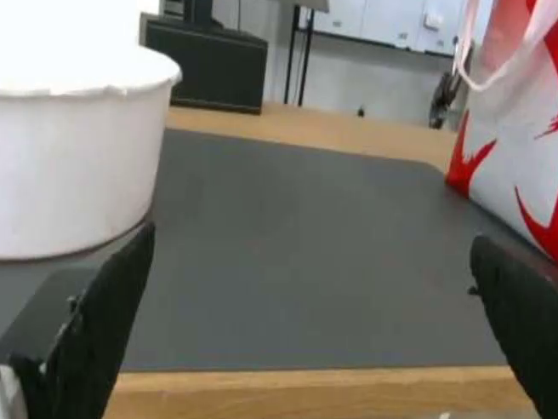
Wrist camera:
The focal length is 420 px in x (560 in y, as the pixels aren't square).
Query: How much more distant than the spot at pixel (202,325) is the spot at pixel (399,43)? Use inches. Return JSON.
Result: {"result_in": 113.4}
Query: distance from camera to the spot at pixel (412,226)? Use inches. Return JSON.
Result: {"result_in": 17.6}
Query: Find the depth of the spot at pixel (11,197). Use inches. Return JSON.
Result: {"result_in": 10.2}
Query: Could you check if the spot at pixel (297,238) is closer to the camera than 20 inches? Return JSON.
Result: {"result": true}
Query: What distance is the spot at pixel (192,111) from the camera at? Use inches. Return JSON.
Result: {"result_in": 27.3}
